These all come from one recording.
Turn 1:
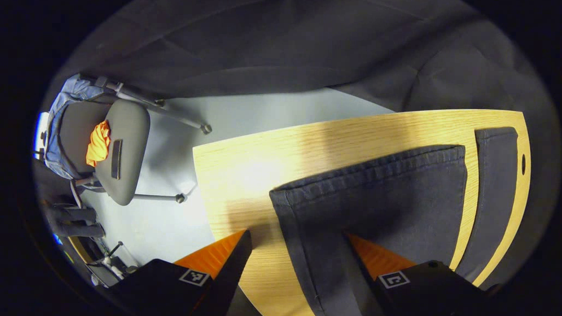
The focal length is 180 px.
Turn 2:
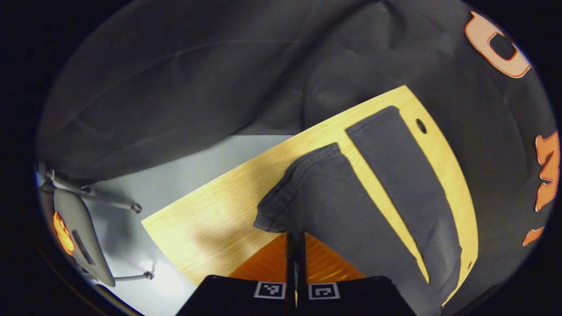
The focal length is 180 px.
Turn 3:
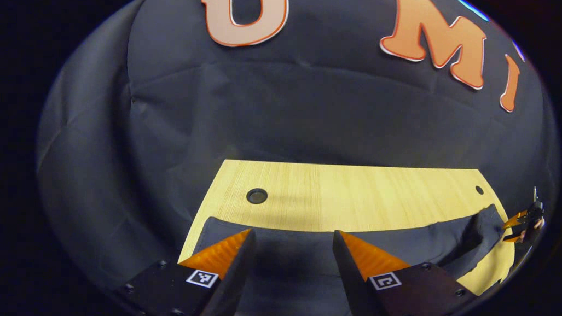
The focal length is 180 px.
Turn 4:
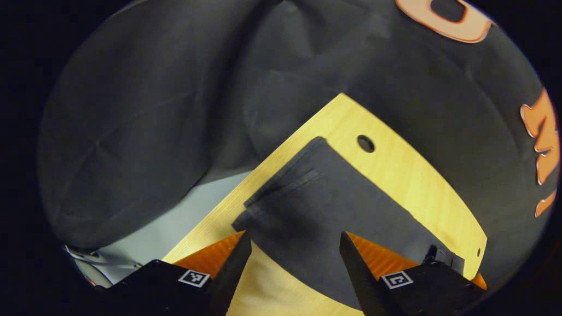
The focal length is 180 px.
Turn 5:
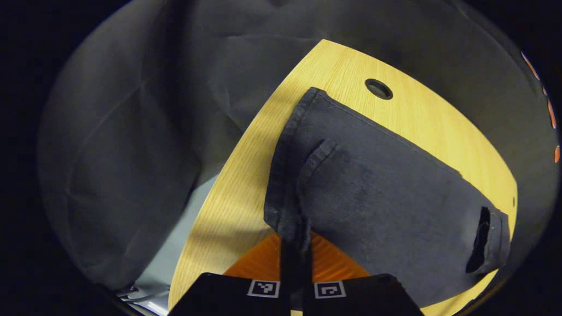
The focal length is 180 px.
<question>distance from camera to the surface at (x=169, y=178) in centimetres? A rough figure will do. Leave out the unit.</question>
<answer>61</answer>
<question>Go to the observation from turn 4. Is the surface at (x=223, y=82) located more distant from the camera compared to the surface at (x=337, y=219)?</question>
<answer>yep</answer>
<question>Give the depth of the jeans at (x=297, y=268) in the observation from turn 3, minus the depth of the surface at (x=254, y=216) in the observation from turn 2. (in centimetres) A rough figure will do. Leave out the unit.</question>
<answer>8</answer>
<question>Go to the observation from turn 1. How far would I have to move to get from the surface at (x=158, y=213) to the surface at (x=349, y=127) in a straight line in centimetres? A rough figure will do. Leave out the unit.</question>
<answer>149</answer>
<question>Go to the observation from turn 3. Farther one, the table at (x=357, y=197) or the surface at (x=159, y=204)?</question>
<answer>surface at (x=159, y=204)</answer>
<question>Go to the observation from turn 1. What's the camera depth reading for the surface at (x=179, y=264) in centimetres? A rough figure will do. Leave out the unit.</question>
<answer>7</answer>
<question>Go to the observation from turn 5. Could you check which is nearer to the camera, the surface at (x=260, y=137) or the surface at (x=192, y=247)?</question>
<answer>surface at (x=192, y=247)</answer>
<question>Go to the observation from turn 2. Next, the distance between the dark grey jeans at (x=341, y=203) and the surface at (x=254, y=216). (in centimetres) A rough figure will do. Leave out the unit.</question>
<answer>11</answer>
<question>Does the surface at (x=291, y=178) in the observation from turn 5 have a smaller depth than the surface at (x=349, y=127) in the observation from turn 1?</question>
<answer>nope</answer>
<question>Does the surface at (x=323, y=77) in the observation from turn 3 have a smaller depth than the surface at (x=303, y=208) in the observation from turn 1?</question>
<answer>nope</answer>
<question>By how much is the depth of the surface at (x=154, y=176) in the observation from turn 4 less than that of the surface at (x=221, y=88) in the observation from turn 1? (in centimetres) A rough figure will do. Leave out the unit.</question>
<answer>22</answer>
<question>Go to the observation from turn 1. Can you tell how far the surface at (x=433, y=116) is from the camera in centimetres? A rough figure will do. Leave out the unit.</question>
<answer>12</answer>
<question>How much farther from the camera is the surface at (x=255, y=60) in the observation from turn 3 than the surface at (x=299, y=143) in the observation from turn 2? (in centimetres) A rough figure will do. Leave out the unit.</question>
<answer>11</answer>
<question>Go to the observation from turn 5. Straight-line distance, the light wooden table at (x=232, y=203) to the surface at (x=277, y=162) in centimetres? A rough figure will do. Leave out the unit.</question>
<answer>7</answer>
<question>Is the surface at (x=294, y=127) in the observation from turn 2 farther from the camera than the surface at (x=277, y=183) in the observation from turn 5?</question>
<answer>yep</answer>
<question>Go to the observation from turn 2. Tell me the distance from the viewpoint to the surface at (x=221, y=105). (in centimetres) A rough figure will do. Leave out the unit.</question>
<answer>66</answer>
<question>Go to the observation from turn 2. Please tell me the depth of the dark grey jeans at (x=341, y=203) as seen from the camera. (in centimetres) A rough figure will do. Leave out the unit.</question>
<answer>21</answer>
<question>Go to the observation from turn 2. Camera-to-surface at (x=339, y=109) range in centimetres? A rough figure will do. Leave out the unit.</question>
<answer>81</answer>
